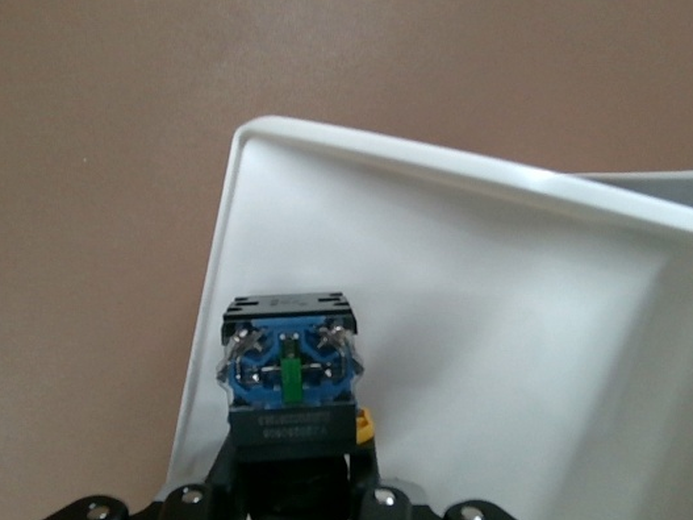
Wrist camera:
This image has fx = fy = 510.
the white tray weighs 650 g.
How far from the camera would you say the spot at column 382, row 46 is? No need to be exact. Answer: About 29 centimetres.
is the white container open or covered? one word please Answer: open
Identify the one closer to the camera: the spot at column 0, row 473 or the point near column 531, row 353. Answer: The point near column 531, row 353.
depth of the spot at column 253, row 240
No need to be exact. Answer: About 15 centimetres.
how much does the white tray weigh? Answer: the white tray weighs 650 g.
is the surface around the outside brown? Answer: yes, the surface around it is brown.
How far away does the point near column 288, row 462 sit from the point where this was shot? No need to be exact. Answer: About 13 centimetres.
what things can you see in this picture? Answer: there's a blue and black switch-like part with a green piece in the middle, held in a black gripper over a white tray on a brown surface.
